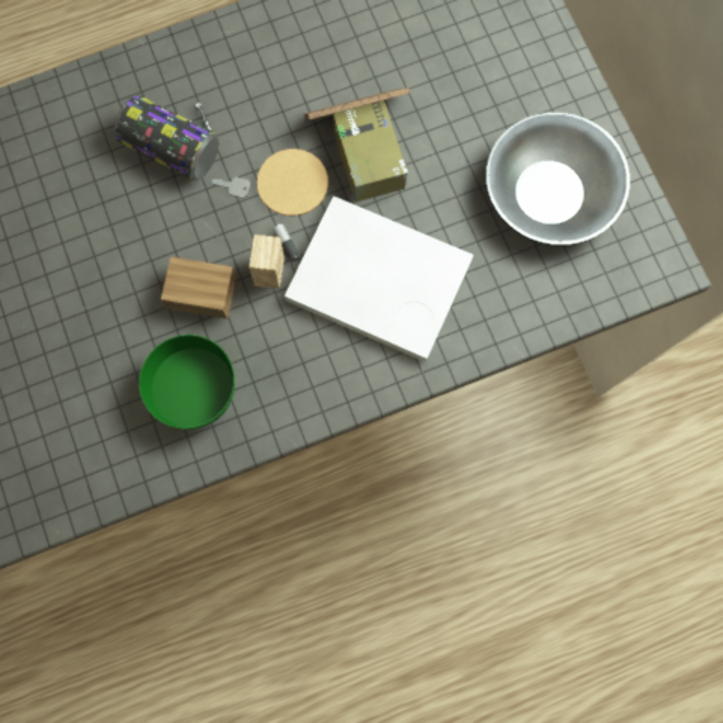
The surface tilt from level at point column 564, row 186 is 0°.
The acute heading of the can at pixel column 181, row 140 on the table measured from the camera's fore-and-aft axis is 66°.
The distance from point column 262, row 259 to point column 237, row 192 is 15 centimeters.
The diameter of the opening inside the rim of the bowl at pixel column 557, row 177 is 17 centimeters.
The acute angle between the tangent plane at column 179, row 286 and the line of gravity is 90°.
